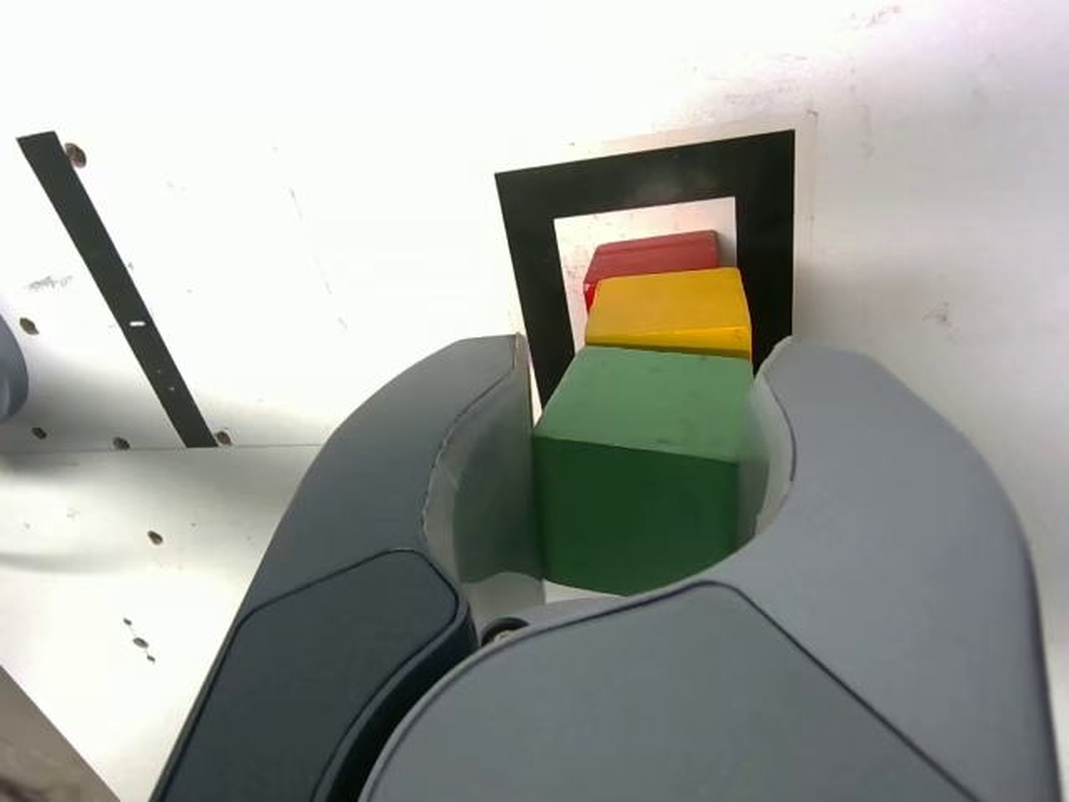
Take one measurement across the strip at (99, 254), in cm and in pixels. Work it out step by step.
Real size ≈ 14.9 cm
Edge pixels: (35, 135), (201, 446)
Size in pixels = √((201 − 35)² + (446 − 135)²) = 353 px
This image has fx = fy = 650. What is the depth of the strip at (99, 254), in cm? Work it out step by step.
Distance from the camera = focal length × real size / size in pixels = 650 × 14.9 / 353 = 27.4 cm
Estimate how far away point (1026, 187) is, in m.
0.19
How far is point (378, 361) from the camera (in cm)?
27.7
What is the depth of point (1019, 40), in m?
0.18
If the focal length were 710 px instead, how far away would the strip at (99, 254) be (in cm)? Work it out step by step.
Distance from the camera = focal length × real size / size in pixels = 710 × 14.9 / 353 = 30.0 cm
